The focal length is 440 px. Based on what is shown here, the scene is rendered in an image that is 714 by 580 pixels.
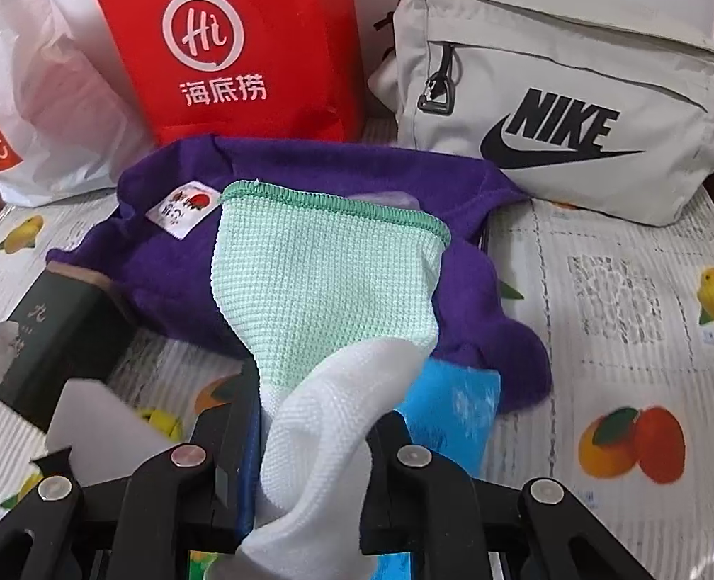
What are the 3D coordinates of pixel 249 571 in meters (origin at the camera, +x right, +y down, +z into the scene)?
(-0.019, 0.055, 0.070)

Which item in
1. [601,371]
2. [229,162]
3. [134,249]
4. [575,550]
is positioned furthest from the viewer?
[229,162]

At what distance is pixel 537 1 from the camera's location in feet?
0.927

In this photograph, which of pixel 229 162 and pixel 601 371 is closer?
pixel 601 371

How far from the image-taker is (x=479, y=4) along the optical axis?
300mm

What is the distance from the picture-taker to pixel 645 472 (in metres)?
0.211

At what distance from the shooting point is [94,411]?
200 millimetres

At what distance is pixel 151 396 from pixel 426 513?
26.6 cm

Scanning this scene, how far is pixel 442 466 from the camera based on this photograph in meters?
0.080

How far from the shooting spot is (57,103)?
1.145 ft

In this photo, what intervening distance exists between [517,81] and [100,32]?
517mm

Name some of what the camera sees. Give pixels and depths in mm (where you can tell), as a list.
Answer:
- purple towel (165, 246): 372 mm
- mint-and-white sock (328, 311)

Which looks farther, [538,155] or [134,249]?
[134,249]

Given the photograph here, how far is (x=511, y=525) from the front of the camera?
2.74 inches

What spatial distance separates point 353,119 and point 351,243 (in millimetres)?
346

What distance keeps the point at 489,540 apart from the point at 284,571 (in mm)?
39

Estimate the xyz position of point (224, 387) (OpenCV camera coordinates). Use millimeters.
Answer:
(-88, 67, 281)

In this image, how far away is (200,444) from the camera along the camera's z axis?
0.271 ft
